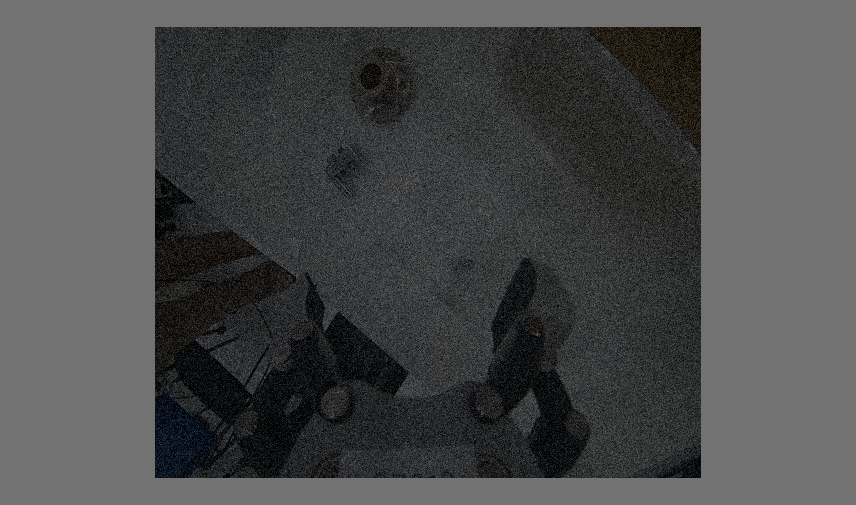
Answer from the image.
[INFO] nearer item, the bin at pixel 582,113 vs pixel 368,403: pixel 368,403
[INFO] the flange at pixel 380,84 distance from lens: 16 centimeters
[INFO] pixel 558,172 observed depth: 17 centimeters
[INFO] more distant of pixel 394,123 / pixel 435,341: pixel 435,341
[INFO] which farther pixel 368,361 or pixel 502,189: pixel 368,361
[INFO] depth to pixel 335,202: 23 centimeters
